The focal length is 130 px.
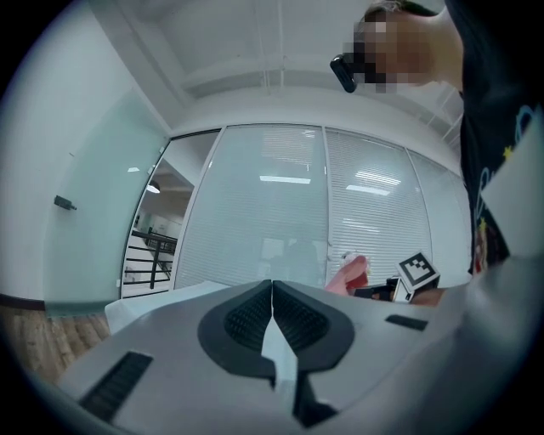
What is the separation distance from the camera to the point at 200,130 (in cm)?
130.6

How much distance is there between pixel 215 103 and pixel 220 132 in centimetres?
87.7

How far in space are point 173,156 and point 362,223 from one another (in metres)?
2.539

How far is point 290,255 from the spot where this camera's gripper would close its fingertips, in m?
0.752

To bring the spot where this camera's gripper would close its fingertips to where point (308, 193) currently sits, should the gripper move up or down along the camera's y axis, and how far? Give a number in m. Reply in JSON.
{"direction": "up", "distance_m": 0.238}

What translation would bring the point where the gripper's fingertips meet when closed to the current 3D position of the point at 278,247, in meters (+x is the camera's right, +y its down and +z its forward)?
(0.034, 0.150, 0.738)

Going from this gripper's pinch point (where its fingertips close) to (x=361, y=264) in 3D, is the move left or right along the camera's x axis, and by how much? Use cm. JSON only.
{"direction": "right", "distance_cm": 18.5}

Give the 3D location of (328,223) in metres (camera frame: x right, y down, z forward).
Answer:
(0.394, 0.044, 0.853)

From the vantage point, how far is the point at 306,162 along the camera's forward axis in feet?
3.356

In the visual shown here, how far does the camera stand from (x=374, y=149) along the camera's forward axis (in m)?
1.024

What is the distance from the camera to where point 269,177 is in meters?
1.007

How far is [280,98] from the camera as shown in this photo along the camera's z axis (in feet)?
4.475

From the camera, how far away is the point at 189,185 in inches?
81.34

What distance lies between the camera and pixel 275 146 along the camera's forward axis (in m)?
1.104

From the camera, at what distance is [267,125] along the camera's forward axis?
120.9 cm

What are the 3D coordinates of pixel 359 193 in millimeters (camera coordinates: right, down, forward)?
(703, -195, 902)

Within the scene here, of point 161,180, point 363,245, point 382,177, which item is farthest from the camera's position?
point 161,180

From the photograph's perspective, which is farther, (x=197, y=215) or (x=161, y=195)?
(x=161, y=195)

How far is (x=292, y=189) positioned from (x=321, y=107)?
1299 millimetres

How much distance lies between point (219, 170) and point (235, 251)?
0.737 metres

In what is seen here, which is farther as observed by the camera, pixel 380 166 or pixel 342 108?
pixel 342 108

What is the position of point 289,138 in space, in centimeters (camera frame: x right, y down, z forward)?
(16.8, -77.4, 112.4)

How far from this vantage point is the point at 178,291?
1.572 feet

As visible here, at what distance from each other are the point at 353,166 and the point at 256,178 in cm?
85.9

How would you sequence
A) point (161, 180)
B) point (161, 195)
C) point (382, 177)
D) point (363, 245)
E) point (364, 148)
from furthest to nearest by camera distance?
point (161, 195)
point (161, 180)
point (364, 148)
point (382, 177)
point (363, 245)

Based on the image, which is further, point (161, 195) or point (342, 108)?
point (161, 195)

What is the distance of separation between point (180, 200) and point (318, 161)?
8.596 ft
